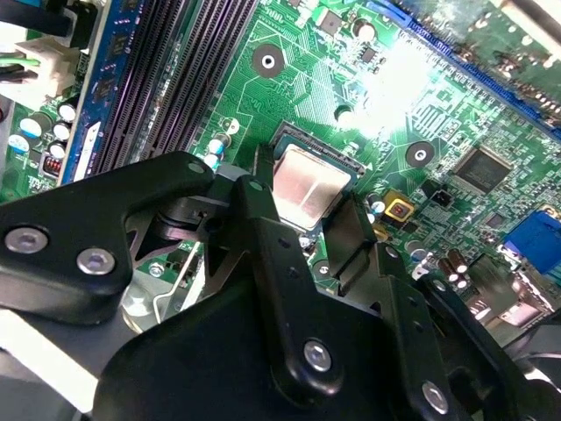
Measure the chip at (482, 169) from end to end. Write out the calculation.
Actual span ≈ 1.6 cm
Edge pixels: (470, 187), (493, 155)
Apparent span = √((493 - 470)² + (187 - 155)²) = 39 px
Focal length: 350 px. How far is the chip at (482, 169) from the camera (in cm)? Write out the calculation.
Distance = focal length · actual span / apparent span = 350 · 1.6 / 39 = 14.4 cm
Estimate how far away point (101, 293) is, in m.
0.061
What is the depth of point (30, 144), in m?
0.139
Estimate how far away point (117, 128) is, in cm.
13.6
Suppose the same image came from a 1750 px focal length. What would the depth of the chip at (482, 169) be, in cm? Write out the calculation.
Distance = focal length · actual span / apparent span = 1750 · 1.6 / 39 = 71.8 cm
